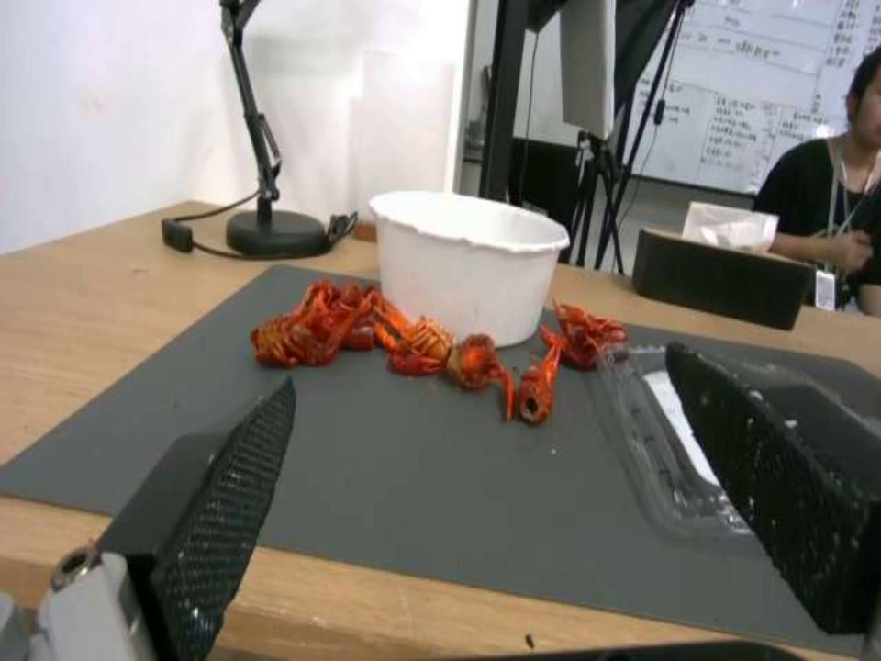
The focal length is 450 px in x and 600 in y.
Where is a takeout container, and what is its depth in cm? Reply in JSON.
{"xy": [466, 263], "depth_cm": 42.6}
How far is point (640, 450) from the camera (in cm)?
33.7
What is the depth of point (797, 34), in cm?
219.5
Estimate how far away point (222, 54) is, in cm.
77.0
